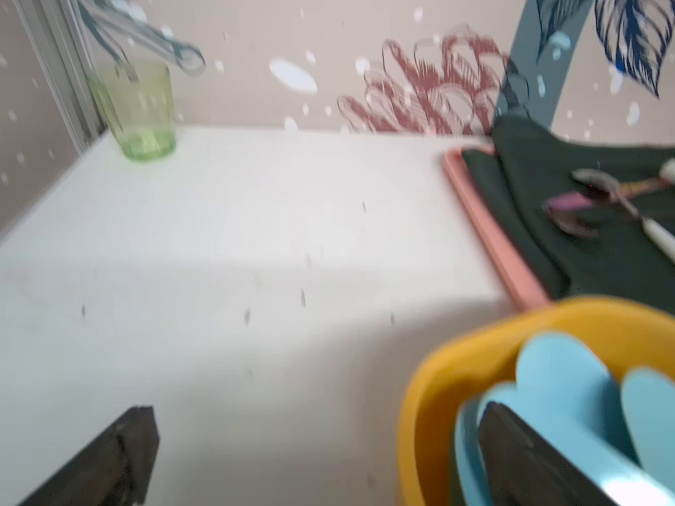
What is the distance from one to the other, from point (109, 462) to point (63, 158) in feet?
1.513

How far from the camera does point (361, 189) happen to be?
1.125ft

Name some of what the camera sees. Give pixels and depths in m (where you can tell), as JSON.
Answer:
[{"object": "yellow wall", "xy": [433, 381], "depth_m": 0.151}, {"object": "blue shovels", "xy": [565, 381]}]

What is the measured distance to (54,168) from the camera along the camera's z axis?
38.6 centimetres

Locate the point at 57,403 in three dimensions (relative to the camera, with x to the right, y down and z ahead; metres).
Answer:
(-0.150, 0.075, 0.180)

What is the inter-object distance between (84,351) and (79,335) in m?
0.013

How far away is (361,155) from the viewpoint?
389 millimetres

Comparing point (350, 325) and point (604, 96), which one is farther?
point (604, 96)

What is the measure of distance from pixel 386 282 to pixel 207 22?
14.29 inches

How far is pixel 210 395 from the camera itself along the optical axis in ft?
0.627

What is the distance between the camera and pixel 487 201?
321 millimetres

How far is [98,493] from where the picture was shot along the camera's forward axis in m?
0.073

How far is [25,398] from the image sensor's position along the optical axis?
18.1 cm

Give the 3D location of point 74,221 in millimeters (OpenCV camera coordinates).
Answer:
(-223, -26, 275)

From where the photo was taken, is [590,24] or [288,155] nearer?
[288,155]

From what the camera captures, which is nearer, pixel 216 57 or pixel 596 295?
pixel 596 295

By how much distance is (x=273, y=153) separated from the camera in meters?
0.379

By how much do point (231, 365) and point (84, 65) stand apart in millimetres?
410
